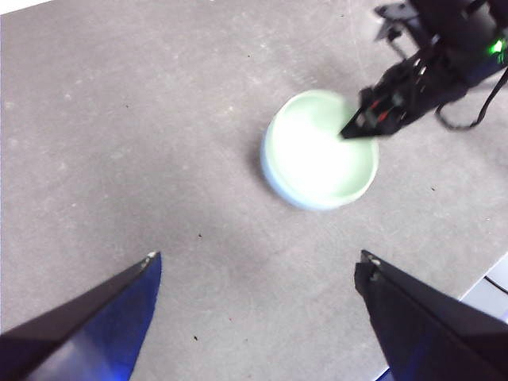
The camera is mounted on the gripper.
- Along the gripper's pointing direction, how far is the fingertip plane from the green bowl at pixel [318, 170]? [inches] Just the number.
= 13.3
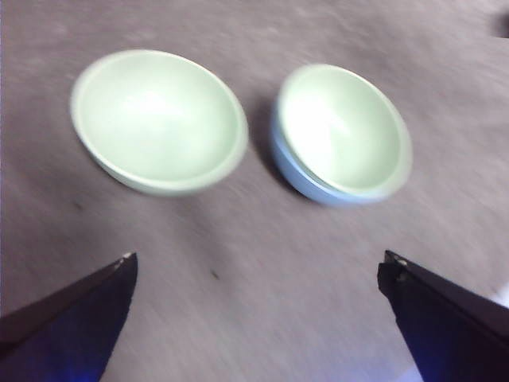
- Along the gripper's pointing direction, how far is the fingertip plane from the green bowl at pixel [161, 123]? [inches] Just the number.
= 9.6
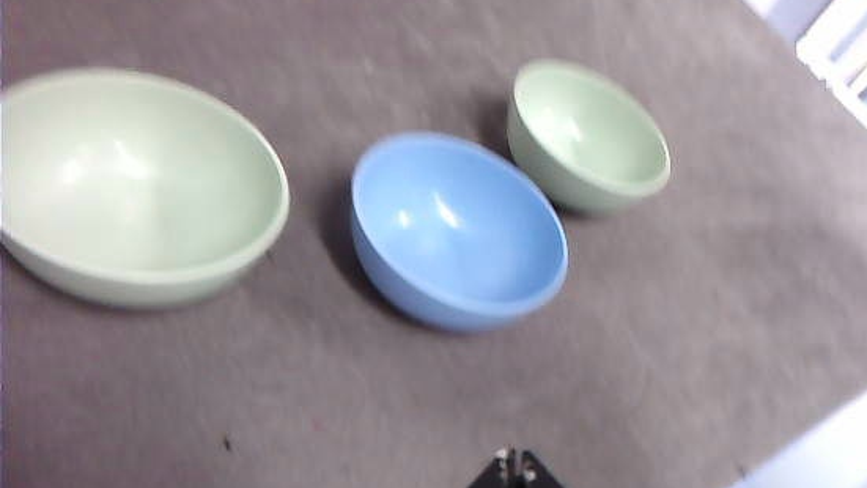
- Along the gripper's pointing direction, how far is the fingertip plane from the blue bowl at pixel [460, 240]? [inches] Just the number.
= 14.0
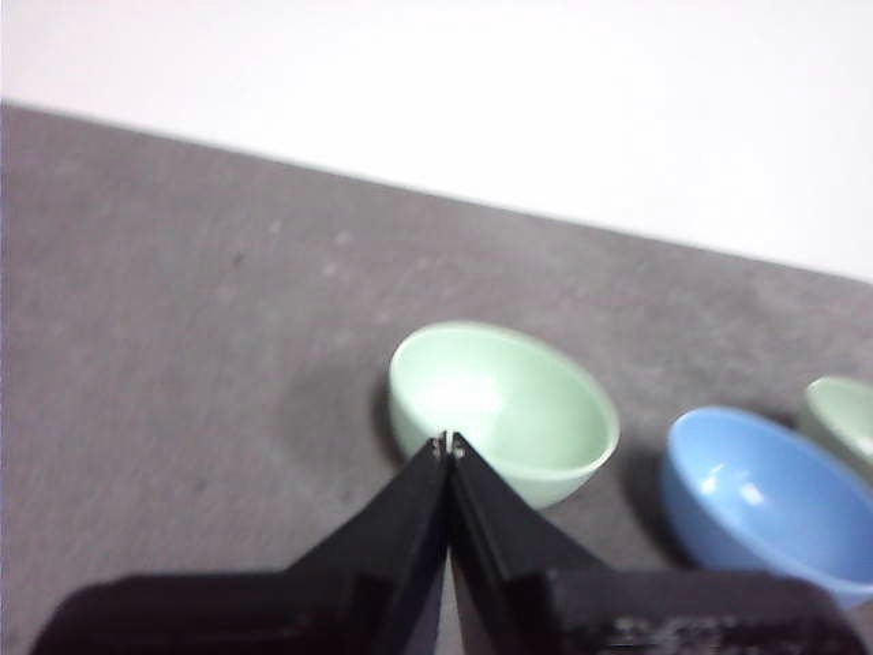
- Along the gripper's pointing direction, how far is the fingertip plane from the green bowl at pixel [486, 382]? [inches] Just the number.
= 10.6
